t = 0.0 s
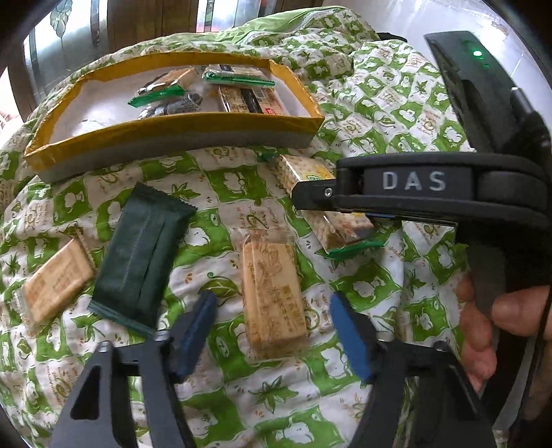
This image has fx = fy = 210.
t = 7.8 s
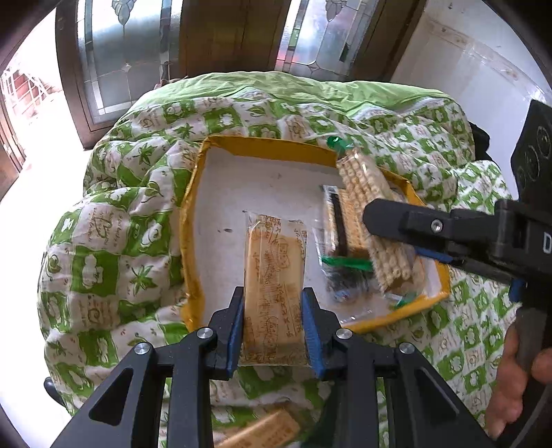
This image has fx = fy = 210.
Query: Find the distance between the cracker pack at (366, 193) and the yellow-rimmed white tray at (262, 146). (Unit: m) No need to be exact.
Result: 0.14
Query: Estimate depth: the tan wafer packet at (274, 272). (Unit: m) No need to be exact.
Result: 0.11
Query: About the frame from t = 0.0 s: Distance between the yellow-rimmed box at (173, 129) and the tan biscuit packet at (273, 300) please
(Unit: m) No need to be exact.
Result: 0.14
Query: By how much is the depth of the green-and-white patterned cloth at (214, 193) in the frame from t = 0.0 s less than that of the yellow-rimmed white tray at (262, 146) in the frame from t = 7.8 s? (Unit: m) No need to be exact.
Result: 0.06
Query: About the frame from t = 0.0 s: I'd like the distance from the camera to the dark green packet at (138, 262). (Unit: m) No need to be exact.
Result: 0.11
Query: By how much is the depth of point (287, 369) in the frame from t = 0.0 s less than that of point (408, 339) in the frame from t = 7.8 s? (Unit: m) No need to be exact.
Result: 0.08
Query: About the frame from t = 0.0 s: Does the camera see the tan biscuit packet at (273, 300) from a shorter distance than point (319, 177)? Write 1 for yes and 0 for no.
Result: 1
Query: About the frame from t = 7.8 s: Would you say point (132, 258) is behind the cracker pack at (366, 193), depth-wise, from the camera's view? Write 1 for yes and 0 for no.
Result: 1
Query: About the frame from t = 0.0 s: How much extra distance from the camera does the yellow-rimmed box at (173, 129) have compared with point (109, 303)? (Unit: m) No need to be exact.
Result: 0.03
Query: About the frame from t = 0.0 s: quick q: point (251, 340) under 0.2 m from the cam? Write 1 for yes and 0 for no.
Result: 1
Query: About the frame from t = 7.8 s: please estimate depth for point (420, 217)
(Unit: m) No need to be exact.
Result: 0.07
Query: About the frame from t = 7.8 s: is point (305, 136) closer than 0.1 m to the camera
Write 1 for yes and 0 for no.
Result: 0
